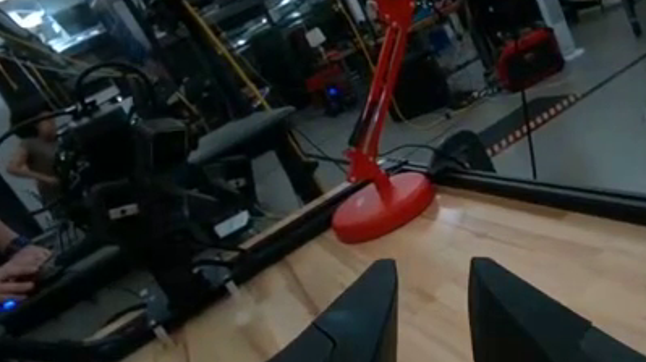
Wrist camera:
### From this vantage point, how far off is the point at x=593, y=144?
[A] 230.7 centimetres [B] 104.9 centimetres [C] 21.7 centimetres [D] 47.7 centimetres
A

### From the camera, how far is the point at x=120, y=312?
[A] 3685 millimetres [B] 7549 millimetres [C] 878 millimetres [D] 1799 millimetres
C

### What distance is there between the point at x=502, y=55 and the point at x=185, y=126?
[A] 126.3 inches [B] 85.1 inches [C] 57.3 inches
A

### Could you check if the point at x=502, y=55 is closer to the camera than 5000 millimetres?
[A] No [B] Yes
B

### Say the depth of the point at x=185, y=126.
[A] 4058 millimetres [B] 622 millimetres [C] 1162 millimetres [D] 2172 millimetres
B

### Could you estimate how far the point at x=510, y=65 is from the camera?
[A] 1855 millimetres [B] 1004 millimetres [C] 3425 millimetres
C

